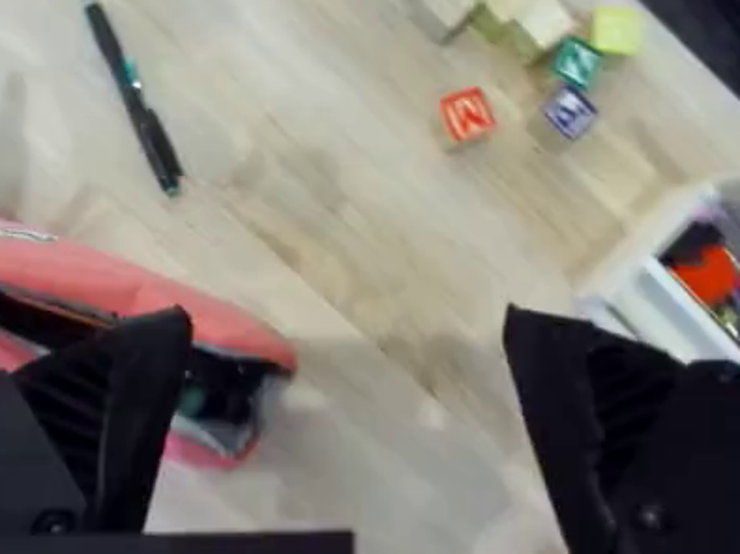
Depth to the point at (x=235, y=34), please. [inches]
17.7 inches
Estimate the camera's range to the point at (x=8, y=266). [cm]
34.7 centimeters
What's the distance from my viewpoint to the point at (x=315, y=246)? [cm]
44.9 centimeters
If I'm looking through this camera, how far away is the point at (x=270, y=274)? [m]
0.443 meters
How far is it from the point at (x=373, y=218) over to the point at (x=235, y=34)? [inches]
6.0 inches
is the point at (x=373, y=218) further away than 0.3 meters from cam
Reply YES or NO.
YES
